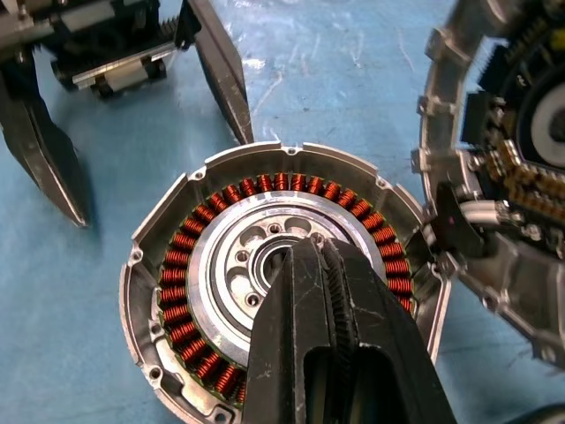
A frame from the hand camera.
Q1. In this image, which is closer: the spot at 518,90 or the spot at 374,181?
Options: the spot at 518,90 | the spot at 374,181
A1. the spot at 518,90

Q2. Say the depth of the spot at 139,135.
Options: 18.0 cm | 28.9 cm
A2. 18.0 cm

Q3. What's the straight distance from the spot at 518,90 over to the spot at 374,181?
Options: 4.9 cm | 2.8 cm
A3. 4.9 cm

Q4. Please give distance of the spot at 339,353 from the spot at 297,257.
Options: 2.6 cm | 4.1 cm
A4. 2.6 cm

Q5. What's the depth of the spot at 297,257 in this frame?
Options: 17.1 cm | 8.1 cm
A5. 8.1 cm

